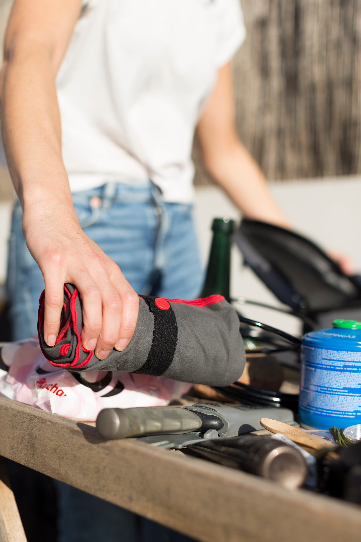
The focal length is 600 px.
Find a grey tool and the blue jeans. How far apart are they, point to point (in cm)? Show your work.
Grey tool: at (185, 422), depth ≈ 62.5 cm
Blue jeans: at (123, 239), depth ≈ 111.8 cm
Gap across the image ≈ 24.3 cm
Depth gap = 111.8 − 62.5 = 49.3 cm
Straight-line distance = √(gap across the image² + depth gap²) = √(24.3² + 49.3²) = 55.0 cm
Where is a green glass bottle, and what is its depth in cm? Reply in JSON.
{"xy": [219, 259], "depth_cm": 102.1}
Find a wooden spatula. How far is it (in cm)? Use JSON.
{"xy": [295, 434], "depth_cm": 63.5}
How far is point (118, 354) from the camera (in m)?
0.623
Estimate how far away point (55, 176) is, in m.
0.673
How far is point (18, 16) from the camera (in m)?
0.837
